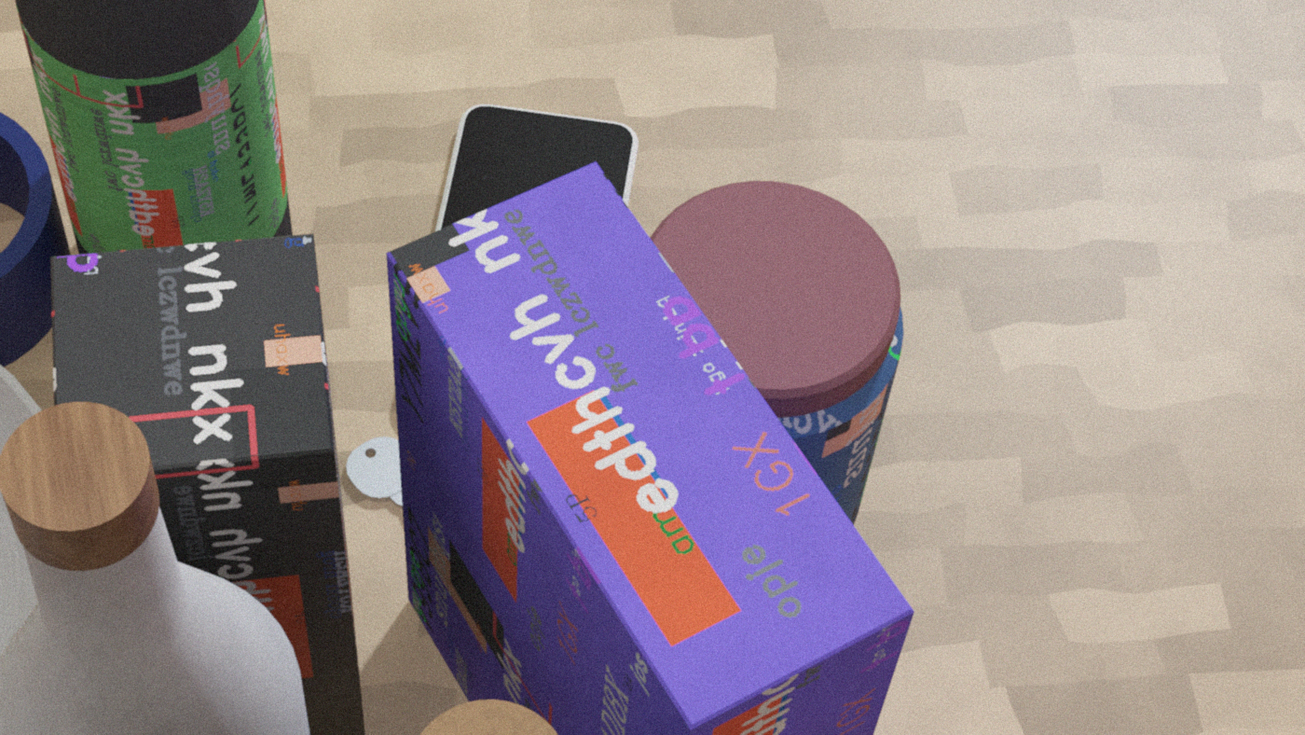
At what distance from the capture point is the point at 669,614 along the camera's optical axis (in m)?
0.576

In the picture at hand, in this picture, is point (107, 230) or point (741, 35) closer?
point (107, 230)

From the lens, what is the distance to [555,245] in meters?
0.633

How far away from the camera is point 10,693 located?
0.549m

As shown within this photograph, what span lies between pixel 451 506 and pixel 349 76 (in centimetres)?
28.6

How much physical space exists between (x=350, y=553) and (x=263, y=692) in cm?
25.0

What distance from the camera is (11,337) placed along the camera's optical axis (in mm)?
830

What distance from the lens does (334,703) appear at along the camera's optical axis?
29.01 inches

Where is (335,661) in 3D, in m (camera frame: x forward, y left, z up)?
(0.712, 0.095, -0.088)

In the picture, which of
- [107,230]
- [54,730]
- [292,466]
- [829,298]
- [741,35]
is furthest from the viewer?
[741,35]

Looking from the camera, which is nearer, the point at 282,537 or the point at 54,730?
the point at 54,730

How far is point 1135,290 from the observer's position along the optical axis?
0.886 meters

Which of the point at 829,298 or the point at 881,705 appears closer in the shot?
the point at 881,705

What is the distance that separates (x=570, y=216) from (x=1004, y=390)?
271 mm

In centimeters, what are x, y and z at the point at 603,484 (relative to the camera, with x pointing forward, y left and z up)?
(59.5, 1.2, -2.9)

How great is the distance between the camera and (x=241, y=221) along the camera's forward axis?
80.2cm

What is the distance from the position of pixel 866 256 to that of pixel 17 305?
0.299 m

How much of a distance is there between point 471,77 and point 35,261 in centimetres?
19.2

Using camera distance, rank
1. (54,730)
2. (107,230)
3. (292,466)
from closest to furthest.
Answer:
(54,730), (292,466), (107,230)

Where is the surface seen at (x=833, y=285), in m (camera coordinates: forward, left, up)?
(0.724, -0.055, 0.025)

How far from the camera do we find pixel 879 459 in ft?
2.757

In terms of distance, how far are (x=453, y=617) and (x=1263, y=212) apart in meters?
0.365

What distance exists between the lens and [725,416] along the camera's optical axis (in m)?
0.607
